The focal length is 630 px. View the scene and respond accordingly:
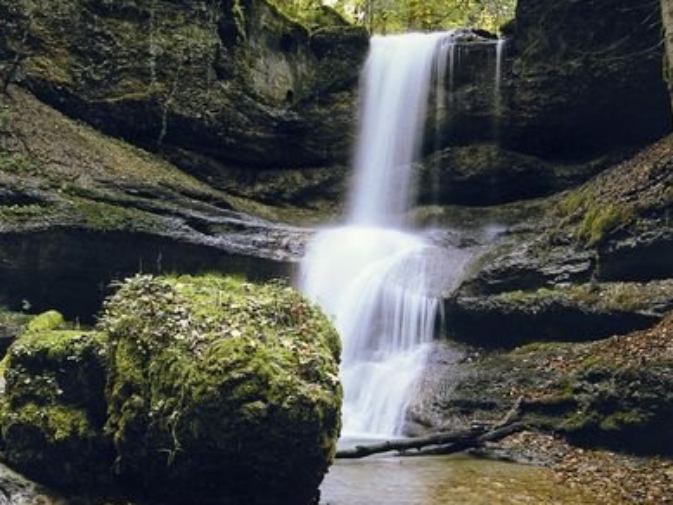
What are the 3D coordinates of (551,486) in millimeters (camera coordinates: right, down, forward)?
(2525, 2766, 7308)

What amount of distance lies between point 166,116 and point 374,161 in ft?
21.0

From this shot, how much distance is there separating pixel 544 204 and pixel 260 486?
1380 centimetres

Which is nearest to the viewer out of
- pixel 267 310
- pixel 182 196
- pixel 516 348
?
pixel 267 310

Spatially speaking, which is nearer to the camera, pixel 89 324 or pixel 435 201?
pixel 89 324

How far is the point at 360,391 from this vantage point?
12.0 metres

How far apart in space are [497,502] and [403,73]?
15.3 m

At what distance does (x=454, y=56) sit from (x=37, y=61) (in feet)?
37.2

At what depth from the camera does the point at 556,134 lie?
692 inches

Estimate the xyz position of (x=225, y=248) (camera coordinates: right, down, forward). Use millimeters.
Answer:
(-2399, -82, 13501)

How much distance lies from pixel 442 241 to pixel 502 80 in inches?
195

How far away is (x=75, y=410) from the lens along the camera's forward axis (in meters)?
5.98

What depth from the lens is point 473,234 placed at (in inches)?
664

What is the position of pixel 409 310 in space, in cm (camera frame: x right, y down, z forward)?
(155, 125, 1342)

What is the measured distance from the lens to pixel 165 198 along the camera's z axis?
1391 cm

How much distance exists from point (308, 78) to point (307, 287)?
844cm

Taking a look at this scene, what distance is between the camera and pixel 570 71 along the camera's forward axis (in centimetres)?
1650

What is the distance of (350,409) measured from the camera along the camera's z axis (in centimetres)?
1169

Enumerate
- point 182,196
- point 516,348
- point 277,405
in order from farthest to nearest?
1. point 182,196
2. point 516,348
3. point 277,405

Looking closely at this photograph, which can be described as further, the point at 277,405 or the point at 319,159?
the point at 319,159

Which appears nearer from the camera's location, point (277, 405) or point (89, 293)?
point (277, 405)

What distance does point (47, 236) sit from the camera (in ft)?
38.6

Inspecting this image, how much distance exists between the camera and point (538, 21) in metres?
17.0
